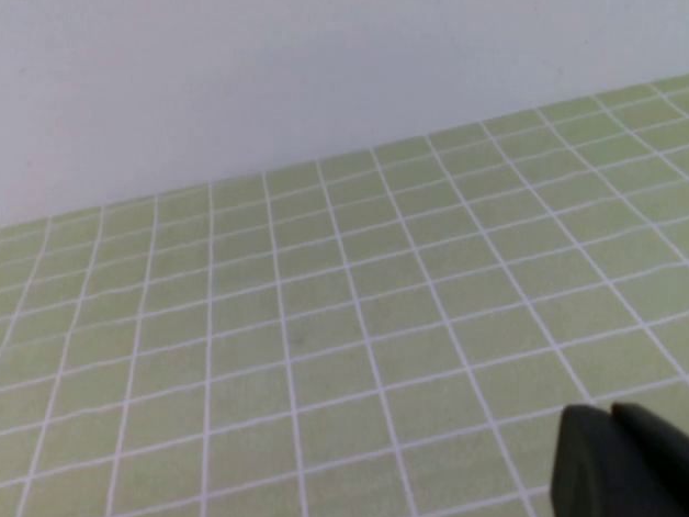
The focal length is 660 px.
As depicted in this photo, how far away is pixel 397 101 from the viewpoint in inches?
21.49

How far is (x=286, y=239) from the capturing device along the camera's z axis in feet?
1.621

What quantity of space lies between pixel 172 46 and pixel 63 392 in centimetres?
25.6

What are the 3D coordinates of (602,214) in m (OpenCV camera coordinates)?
(0.177, -0.030, 0.461)

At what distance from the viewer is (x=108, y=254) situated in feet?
1.674

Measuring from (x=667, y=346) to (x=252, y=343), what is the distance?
0.773ft

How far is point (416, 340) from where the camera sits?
39.1cm

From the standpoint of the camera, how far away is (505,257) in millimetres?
440

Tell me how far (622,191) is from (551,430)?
227mm

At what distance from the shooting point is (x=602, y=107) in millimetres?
580

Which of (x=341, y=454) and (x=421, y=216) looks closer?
(x=341, y=454)

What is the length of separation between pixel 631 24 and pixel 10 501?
548 millimetres

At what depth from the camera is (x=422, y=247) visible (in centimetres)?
46.2

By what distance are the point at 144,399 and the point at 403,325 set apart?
0.158 metres

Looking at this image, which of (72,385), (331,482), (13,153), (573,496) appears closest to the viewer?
(573,496)

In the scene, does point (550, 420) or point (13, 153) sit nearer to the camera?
point (550, 420)

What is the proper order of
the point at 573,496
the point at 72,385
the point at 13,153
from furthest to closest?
the point at 13,153, the point at 72,385, the point at 573,496

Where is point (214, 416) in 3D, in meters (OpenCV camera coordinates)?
(-0.072, 0.087, 0.366)

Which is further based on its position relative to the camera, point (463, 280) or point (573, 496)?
point (463, 280)

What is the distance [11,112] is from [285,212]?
0.704ft

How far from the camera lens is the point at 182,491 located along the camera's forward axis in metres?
0.329

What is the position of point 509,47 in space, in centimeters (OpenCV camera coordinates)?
(13.1, -16.7, 53.6)

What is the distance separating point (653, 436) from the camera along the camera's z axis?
100mm
